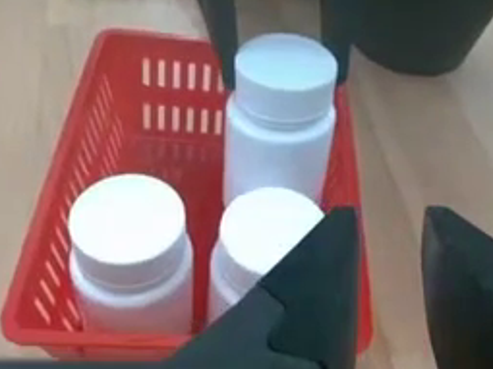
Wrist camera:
> From the camera, how far is the basket at (x=144, y=122)? Give it in cm.
31 centimetres
> gripper aperture needed for the white cap at (x=285, y=62)? Give it in cm.
3 centimetres
> What's the depth to the white cap at (x=285, y=62)? Give it in cm.
22 centimetres
